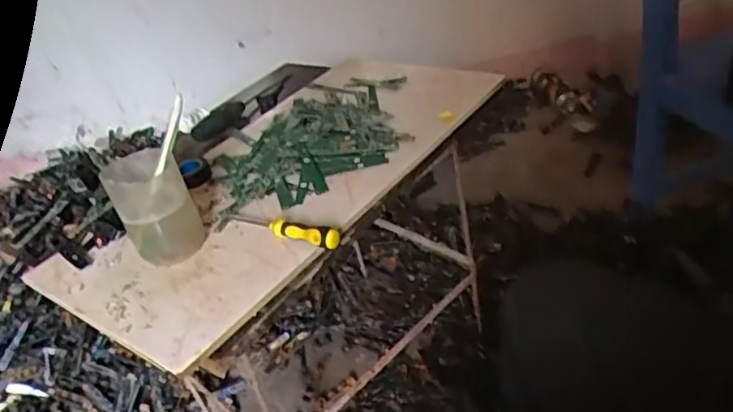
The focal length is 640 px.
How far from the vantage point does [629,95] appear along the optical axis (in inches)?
52.53

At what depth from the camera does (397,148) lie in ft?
2.507

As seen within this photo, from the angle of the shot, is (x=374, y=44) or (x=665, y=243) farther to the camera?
(x=374, y=44)

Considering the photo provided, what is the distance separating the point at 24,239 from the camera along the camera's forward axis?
75.5 cm

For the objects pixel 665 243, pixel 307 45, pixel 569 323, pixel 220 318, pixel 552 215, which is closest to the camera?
pixel 569 323

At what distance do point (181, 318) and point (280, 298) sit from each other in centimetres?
9.3

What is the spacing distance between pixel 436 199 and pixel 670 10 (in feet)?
2.095

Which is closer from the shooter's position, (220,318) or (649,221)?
(220,318)

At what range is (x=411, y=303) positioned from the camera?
1124 millimetres

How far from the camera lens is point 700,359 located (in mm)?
437

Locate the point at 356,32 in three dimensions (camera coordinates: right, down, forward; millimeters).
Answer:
(-24, -411, 1520)

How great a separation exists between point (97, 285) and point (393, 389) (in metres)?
0.514

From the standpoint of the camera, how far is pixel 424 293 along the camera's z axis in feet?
3.682

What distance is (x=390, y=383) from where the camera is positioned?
101.5 centimetres

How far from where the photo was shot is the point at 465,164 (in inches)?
53.14

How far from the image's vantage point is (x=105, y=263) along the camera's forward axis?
27.20 inches

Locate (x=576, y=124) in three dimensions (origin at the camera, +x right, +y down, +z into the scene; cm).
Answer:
(43.9, -17.0, 133.5)

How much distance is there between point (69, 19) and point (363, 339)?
102.1 cm

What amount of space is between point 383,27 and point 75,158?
2.766 feet

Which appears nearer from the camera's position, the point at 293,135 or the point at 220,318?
the point at 220,318

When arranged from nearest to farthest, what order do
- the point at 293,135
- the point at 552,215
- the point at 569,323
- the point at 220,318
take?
1. the point at 569,323
2. the point at 220,318
3. the point at 293,135
4. the point at 552,215

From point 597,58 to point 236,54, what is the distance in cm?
83.8

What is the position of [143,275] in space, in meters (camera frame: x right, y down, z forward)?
(-0.229, 0.071, 0.659)
